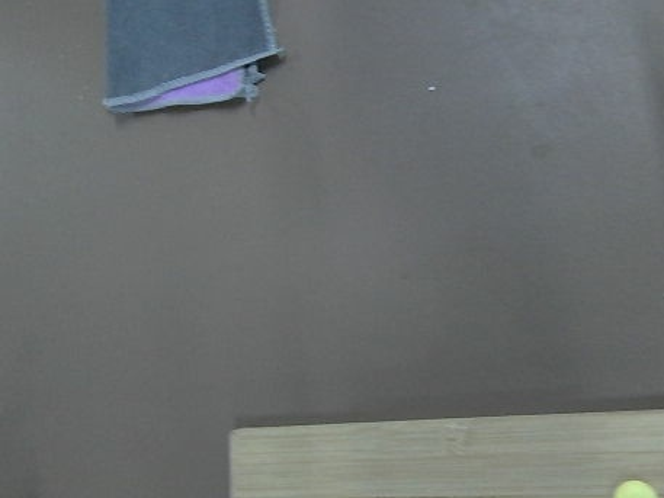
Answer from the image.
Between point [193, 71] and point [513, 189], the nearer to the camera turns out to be point [513, 189].
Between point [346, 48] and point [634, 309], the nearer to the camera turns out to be point [634, 309].
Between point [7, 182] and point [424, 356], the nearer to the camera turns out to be point [424, 356].
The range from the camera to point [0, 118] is 54.1 centimeters.
